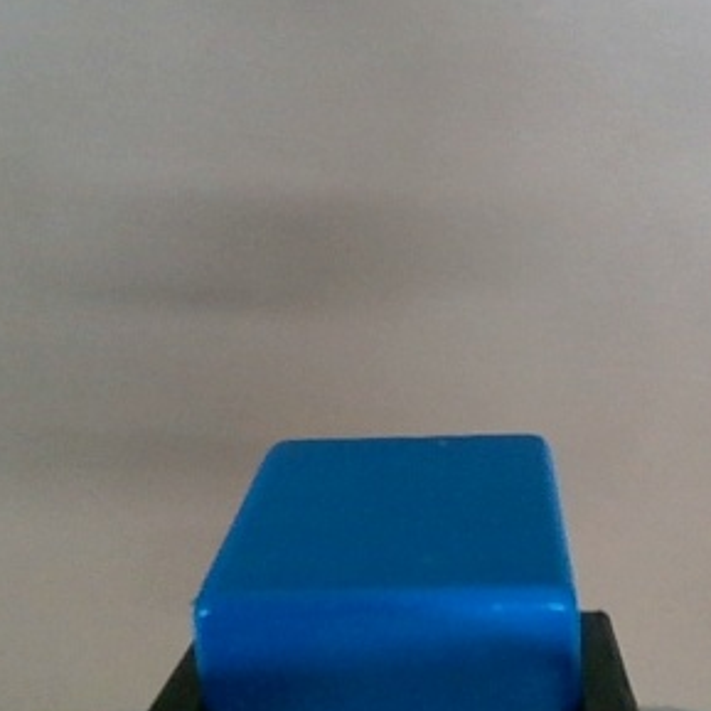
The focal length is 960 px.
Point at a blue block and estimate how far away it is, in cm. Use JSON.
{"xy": [389, 601], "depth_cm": 12.1}
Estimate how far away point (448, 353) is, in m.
0.437
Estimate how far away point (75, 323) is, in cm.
45.0
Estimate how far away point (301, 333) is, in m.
0.440
